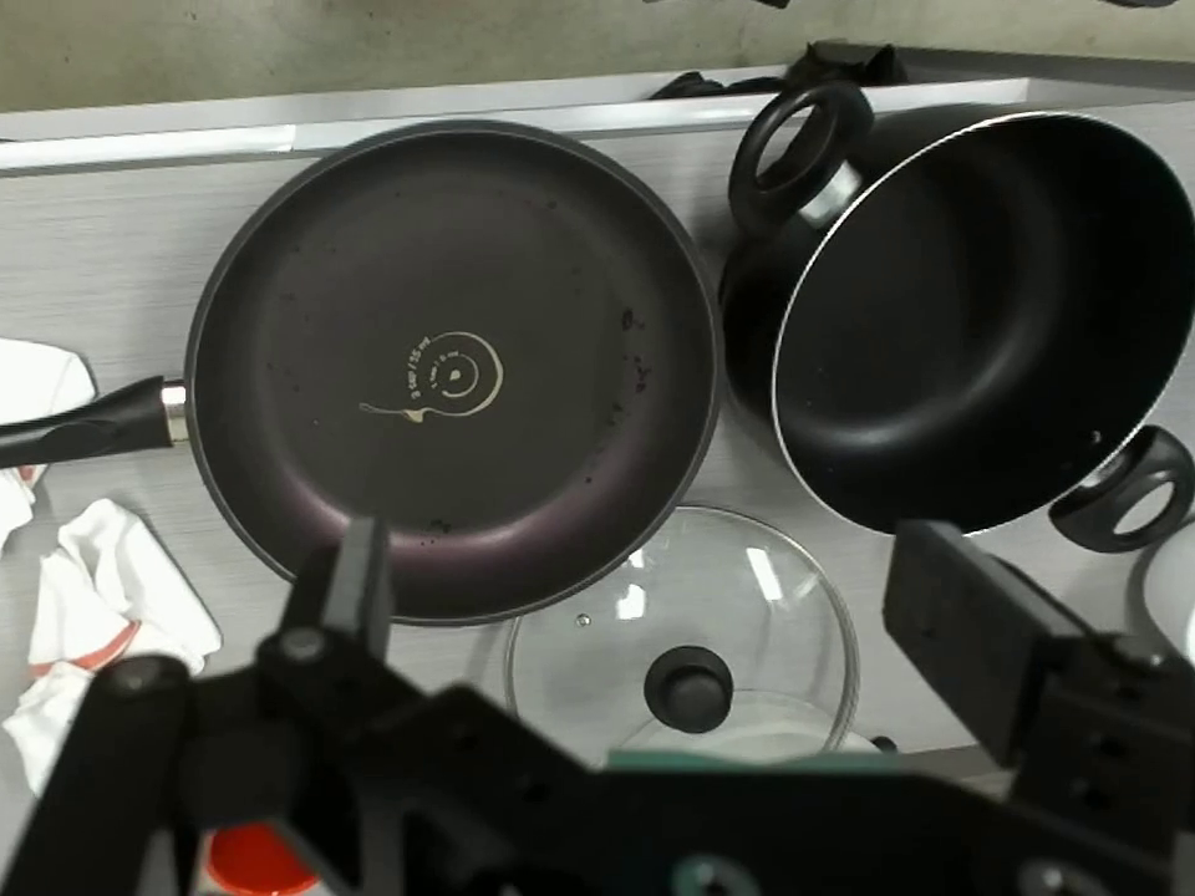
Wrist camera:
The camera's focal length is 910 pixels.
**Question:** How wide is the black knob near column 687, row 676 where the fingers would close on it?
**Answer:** ~5.7 cm.

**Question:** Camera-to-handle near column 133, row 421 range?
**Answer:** ~51.3 cm.

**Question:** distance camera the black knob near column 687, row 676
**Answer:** ~61.4 cm.

